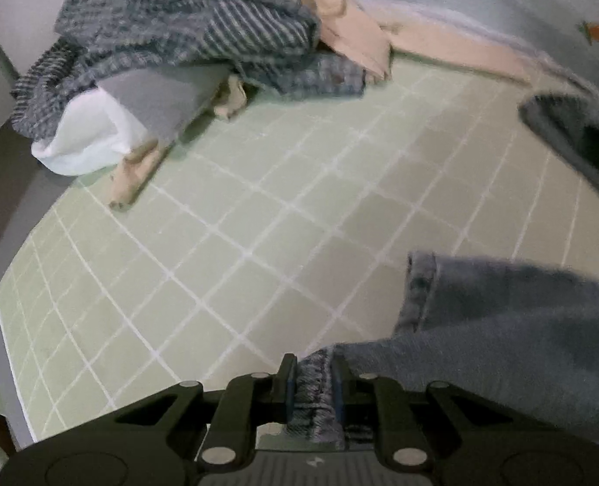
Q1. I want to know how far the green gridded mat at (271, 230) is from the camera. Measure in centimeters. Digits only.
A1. 22.6

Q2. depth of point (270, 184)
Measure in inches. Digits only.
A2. 9.9

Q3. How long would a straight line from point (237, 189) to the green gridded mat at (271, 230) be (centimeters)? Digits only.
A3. 5.4

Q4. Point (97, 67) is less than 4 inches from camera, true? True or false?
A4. false

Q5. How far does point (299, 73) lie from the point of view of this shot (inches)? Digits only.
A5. 11.7

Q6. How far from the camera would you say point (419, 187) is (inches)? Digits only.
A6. 8.8

